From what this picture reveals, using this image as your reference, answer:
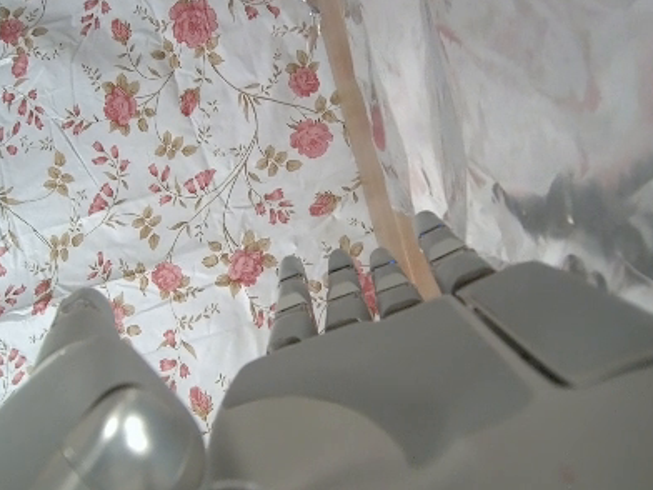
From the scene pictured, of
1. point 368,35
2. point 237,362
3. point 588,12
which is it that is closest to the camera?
point 588,12

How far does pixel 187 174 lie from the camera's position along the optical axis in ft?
1.929

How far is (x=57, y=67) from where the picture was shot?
0.579 meters

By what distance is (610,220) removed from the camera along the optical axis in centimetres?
12.0

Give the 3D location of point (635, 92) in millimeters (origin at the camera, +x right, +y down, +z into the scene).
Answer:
(75, -35, 100)

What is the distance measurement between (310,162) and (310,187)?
0.120ft

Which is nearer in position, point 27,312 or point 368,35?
point 368,35

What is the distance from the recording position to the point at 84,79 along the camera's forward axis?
0.581 metres

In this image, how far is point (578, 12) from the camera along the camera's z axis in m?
0.109

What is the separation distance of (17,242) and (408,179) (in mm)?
665

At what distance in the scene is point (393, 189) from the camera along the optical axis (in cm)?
33.0

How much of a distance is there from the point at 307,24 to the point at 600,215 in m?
0.577

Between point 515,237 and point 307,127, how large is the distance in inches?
18.12

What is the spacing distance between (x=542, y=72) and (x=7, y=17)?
83.9 centimetres

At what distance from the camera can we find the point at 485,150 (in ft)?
0.561

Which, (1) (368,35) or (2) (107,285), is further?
(2) (107,285)

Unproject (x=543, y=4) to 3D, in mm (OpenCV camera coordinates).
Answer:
(65, -67, 119)

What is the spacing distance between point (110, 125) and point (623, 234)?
674mm

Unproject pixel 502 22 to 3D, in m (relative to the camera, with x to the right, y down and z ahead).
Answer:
(0.061, -0.073, 0.139)

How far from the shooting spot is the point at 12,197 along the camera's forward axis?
576mm

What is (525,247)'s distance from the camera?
163 mm

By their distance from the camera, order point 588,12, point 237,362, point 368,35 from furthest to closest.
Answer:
point 237,362, point 368,35, point 588,12
